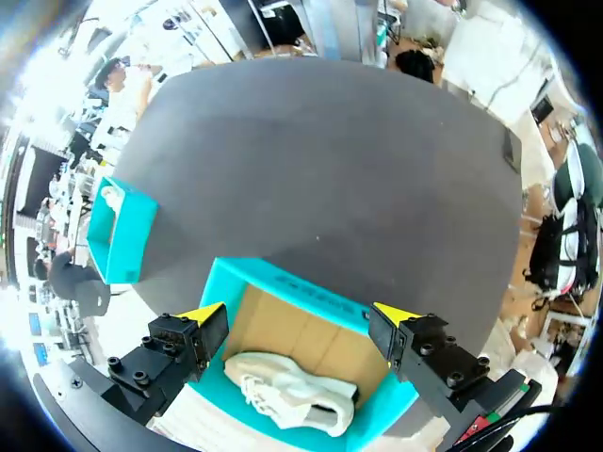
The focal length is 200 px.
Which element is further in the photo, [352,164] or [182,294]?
[182,294]

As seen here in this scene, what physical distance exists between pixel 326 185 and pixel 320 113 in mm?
201

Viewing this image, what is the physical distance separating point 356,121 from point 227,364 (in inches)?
24.19

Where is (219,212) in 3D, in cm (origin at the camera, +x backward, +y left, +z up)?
(-45.5, 19.5, 4.4)

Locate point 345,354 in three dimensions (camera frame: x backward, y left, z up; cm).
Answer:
(-33.8, -9.2, -24.9)

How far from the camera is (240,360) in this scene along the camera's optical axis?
0.335 metres

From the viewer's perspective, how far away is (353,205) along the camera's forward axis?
15.04 inches

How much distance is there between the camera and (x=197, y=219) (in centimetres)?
47.0

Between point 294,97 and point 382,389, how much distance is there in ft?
2.410

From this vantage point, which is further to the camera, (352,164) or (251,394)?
(352,164)

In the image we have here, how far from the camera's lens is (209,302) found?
0.286 metres

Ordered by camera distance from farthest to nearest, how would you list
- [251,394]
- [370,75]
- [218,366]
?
[370,75] → [218,366] → [251,394]

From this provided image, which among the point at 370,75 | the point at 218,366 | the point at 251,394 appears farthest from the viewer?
the point at 370,75

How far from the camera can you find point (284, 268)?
397 millimetres

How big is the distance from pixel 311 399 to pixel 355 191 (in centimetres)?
40.6

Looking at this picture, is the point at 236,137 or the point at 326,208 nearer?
the point at 326,208

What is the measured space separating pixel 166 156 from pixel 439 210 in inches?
32.24

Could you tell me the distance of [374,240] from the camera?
363mm

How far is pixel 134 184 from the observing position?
0.595 m

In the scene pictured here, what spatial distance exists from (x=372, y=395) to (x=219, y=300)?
0.382m

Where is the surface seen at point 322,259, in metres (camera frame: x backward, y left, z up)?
(-0.382, -0.045, -0.056)

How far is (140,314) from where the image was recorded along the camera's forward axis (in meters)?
0.514

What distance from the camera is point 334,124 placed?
1.372ft
